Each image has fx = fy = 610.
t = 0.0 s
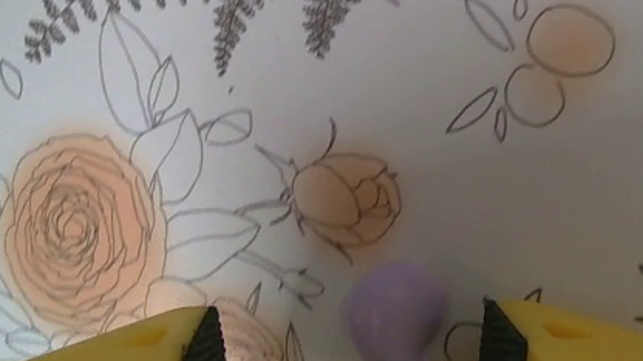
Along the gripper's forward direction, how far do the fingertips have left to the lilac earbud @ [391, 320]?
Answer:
5 mm
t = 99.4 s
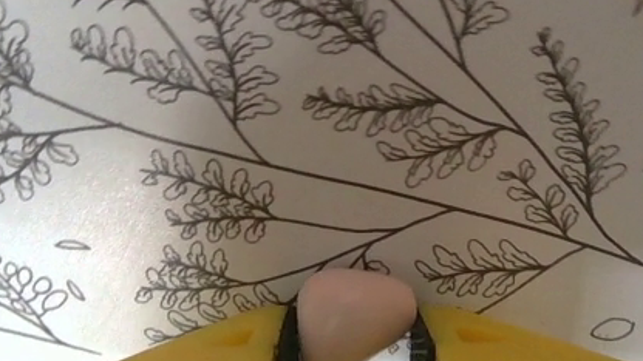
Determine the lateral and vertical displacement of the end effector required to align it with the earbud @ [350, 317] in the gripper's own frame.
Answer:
left by 1 mm / up by 8 mm
